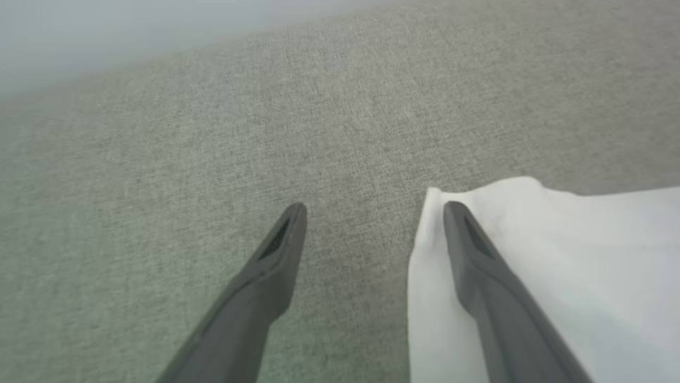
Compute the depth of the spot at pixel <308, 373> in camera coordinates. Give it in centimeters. 9.6 cm
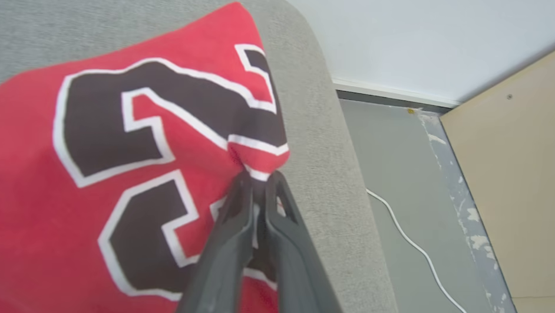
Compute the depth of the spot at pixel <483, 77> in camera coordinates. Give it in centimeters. 83.8 cm
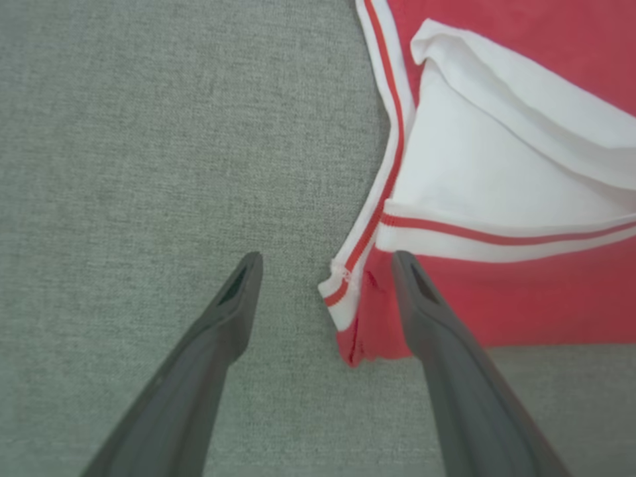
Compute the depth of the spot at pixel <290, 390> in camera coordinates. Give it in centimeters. 11.6 cm
